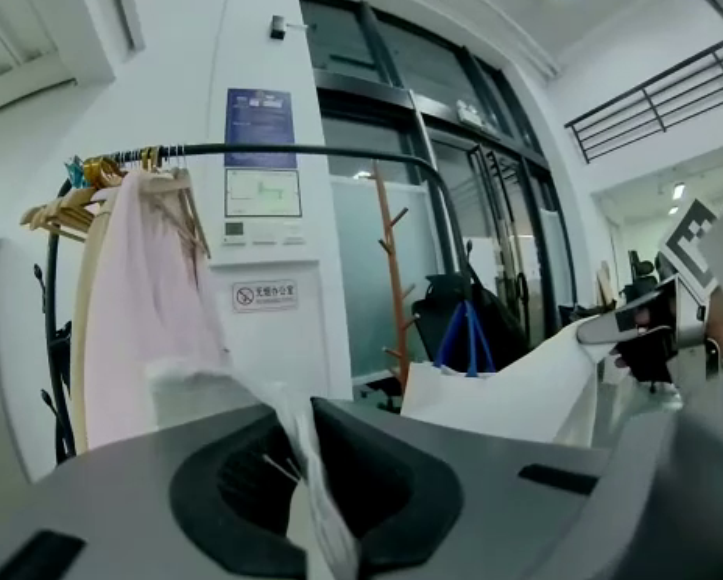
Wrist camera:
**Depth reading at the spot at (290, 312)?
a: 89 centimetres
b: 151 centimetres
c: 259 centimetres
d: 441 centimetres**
a: 89 centimetres

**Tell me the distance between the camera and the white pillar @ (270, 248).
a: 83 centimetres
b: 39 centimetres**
a: 83 centimetres

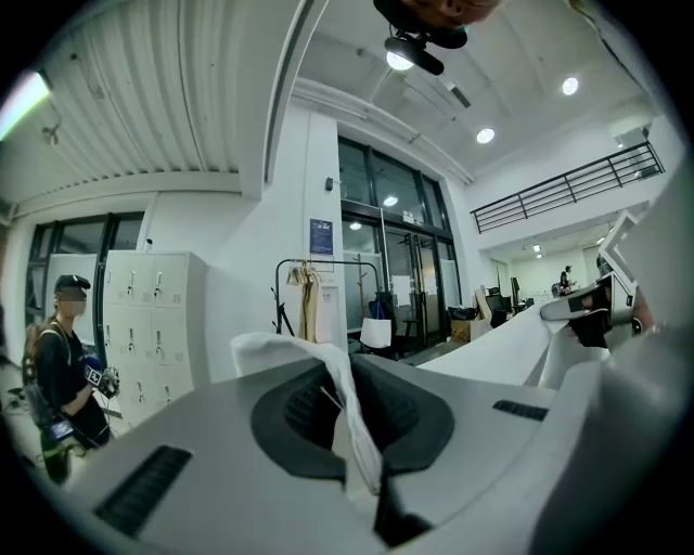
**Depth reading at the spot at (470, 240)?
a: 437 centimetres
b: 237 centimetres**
a: 437 centimetres

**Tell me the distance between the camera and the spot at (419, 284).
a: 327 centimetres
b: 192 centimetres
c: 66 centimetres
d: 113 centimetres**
a: 327 centimetres

